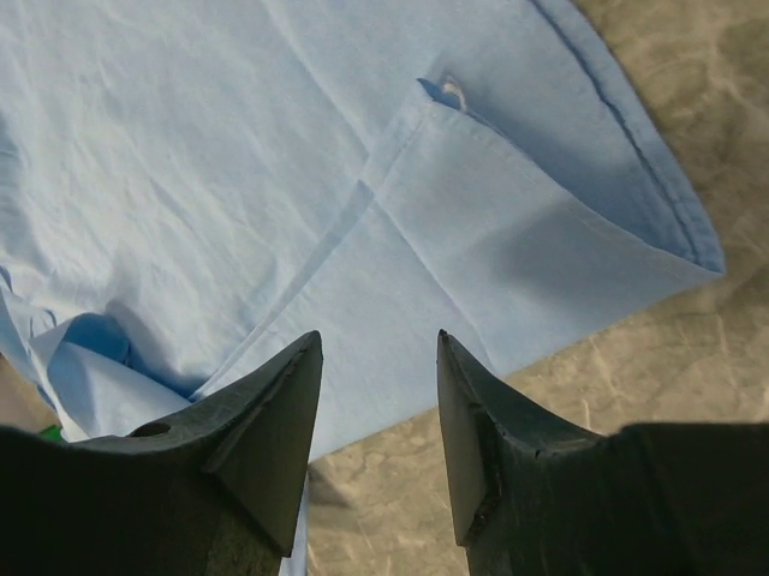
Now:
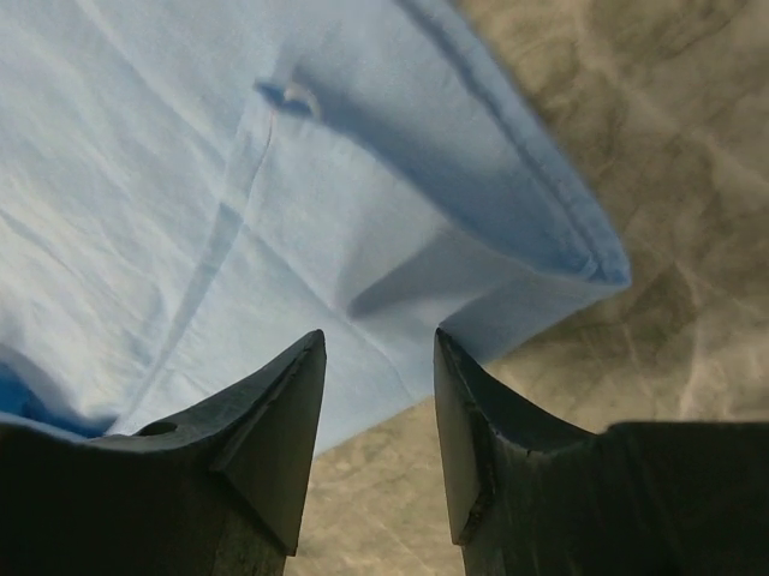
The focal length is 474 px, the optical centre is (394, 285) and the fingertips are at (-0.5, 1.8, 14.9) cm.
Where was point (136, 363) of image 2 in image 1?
[238, 326]
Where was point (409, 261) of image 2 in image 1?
[518, 239]
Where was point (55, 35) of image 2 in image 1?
[243, 35]
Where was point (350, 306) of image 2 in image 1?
[454, 279]
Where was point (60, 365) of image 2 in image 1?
[166, 324]
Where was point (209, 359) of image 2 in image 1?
[311, 324]
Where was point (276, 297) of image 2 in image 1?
[390, 267]
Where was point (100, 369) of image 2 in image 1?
[205, 328]
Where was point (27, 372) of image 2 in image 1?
[133, 328]
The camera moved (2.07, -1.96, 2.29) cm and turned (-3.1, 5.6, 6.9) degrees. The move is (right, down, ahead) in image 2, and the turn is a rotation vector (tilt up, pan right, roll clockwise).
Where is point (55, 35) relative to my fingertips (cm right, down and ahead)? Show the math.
Match in image 1: (243, 35)
Lens distortion: small
Without the rotation = (243, 35) rotated by (3.1, -5.6, -6.9) degrees = (151, 15)
Shift in x = 151 - 55 = 96 px
Pixels from centre = 151 - 394 = -243 px
Depth = (focal length × move right - pixels from centre × move ahead) / shift = (474 × 2.07 - (-243) × 2.29) / 96 = (981.18 - (-556.47)) / 96 = 1537.65 / 96 = 16.0 cm
Right of the camera ≈ -11.6 cm
Down from the camera ≈ -8.6 cm
Offset = (right, down, depth) - fingertips = (-11.6, -8.6, 16.0) - (-0.5, 1.8, 14.9) = (-11.1, -10.4, 1.1) cm
Between the fingers? no
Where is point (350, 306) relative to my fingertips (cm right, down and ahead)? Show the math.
Match in image 1: (454, 279)
Lens distortion: small
Without the rotation = (454, 279) rotated by (3.1, -5.6, -6.9) degrees = (405, 249)
Shift in y = 249 - 306 = -57 px
Pixels from centre = 249 - 285 = -36 px
Depth = (focal length × move down - pixels from centre × move ahead) / shift = (474 × (-1.96) - (-36) × 2.29) / (-57) = (-929.04 - (-82.44)) / (-57) = -846.6 / (-57) = 14.9 cm
Right of the camera = (x - centre x) × depth / focal length = (350 - 394) × 14.9 / 474 = -1.4 cm
Down from the camera = (y - centre y) × depth / focal length = (306 - 285) × 14.9 / 474 = 0.7 cm
Offset = (right, down, depth) - fingertips = (-1.4, 0.7, 14.9) - (-0.5, 1.8, 14.9) = (-0.9, -1.1, 0.0) cm
Between the fingers? maybe
